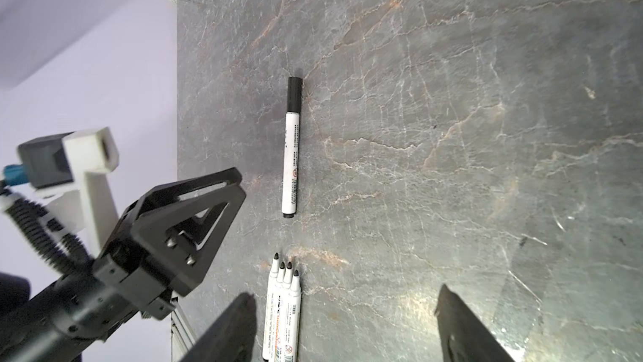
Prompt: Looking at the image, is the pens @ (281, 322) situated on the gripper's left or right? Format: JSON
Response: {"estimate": "left"}

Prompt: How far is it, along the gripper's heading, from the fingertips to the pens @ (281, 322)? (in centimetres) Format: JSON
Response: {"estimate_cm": 13.4}

